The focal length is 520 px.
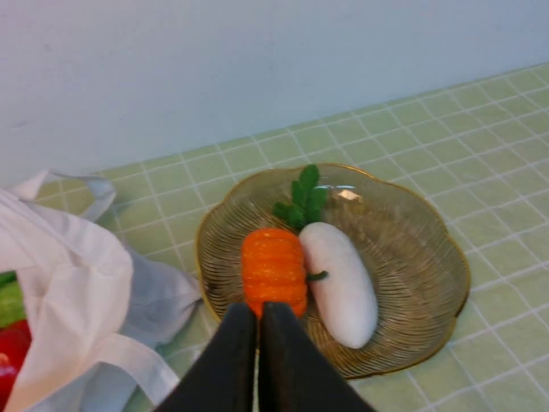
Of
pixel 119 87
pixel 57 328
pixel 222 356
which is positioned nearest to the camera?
pixel 222 356

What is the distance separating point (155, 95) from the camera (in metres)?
0.57

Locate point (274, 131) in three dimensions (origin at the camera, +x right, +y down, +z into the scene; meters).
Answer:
(-0.001, -0.099, 0.694)

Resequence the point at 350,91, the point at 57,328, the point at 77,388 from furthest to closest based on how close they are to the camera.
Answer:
1. the point at 350,91
2. the point at 57,328
3. the point at 77,388

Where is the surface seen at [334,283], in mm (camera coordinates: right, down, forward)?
(50, 65, 434)

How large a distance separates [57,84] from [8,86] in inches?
1.78

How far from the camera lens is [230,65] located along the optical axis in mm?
585

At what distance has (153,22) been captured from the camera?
50.8 cm

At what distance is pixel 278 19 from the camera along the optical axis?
569 millimetres

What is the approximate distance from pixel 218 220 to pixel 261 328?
16.13 inches

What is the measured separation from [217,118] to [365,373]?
0.36 metres

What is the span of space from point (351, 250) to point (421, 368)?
11.7 centimetres

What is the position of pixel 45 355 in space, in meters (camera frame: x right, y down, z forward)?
(-0.160, 0.104, 0.353)

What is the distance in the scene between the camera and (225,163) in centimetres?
62.8

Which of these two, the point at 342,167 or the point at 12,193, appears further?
the point at 342,167

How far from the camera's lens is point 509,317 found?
508 mm

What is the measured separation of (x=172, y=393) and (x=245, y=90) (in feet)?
1.87

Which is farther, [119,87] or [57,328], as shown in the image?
[119,87]

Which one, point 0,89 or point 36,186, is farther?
point 0,89

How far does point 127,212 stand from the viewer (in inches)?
21.91

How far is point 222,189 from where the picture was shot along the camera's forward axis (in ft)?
1.95

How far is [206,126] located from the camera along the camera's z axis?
0.64 meters

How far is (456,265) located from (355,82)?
308 millimetres
